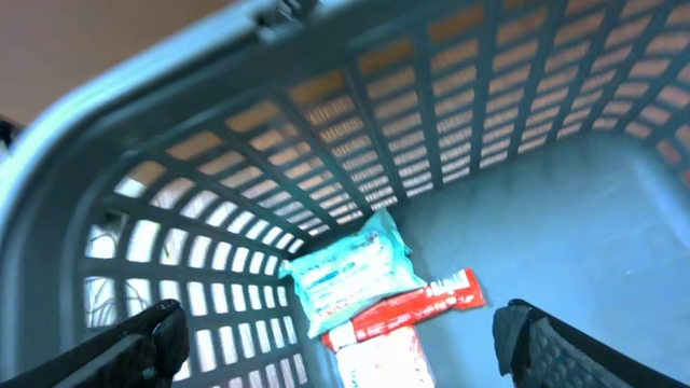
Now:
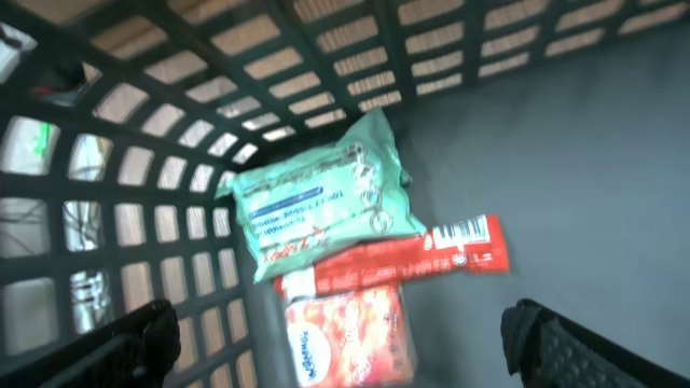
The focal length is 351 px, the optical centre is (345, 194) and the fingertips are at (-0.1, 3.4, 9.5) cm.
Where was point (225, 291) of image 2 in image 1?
[287, 347]
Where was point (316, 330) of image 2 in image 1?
[361, 366]
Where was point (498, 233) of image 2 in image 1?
[474, 280]
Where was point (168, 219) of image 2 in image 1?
[255, 294]
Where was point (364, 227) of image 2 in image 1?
[386, 287]
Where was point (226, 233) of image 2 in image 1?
[285, 304]
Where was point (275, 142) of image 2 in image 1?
[316, 236]
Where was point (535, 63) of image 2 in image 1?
[473, 173]
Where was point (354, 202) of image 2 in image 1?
[377, 270]
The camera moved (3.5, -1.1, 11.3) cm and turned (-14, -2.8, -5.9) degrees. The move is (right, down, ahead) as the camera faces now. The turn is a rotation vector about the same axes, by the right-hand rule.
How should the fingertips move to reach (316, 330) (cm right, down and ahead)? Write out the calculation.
Match in image 1: (361, 366)
Lens distortion: small
With the camera's turn undone = (361, 366) rotated by (14, 2.8, 5.9) degrees = (364, 271)
Parallax in y = 271 − 330 = -59 px
Pixels from centre = 271 − 194 = 77 px
Depth = (focal length × move down − pixels from centre × move ahead) / parallax = (351 × (-1.1) − 77 × 11.3) / (-59) = (-386.1 − 870.1) / (-59) = -1256.2 / (-59) = 21.3 cm
Right of the camera = (x − centre x) × depth / focal length = (316 − 345) × 21.3 / 351 = -1.8 cm
Down from the camera = (y − centre y) × depth / focal length = (330 − 194) × 21.3 / 351 = 8.3 cm
Offset = (right, down, depth) − fingertips = (-1.8, 8.3, 21.3) − (-0.1, 3.4, 9.5) = (-1.7, 4.9, 11.8) cm
Would closing now pinch that exact spot? no
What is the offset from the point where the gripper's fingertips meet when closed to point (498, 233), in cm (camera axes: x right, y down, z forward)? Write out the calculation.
Match in image 1: (474, 280)
Lens distortion: small
With the camera's turn undone = (474, 280) rotated by (14, 2.8, 5.9) degrees = (484, 207)
Parallax in y = 207 − 233 = -26 px
Pixels from centre = 207 − 194 = 13 px
Depth = (focal length × move down − pixels from centre × move ahead) / parallax = (351 × (-1.1) − 13 × 11.3) / (-26) = (-386.1 − 146.9) / (-26) = -533 / (-26) = 20.5 cm
Right of the camera = (x − centre x) × depth / focal length = (498 − 345) × 20.5 / 351 = 8.9 cm
Down from the camera = (y − centre y) × depth / focal length = (233 − 194) × 20.5 / 351 = 2.3 cm
Offset = (right, down, depth) − fingertips = (8.9, 2.3, 20.5) − (-0.1, 3.4, 9.5) = (9.0, -1.1, 11.0) cm
Would closing now pinch that exact spot? no
